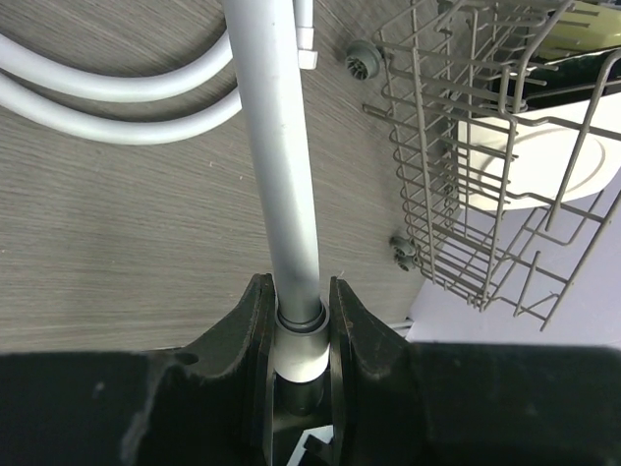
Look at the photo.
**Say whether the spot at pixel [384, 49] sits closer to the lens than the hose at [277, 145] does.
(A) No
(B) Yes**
(A) No

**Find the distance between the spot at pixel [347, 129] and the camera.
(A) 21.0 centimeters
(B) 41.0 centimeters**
(B) 41.0 centimeters

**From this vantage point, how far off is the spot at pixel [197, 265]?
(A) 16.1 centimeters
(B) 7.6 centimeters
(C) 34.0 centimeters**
(C) 34.0 centimeters

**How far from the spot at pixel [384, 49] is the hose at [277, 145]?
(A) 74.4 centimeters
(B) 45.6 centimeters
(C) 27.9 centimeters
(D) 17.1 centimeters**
(C) 27.9 centimeters

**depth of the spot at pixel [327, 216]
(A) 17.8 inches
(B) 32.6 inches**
(A) 17.8 inches

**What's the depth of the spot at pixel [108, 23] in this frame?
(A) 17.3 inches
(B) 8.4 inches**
(B) 8.4 inches

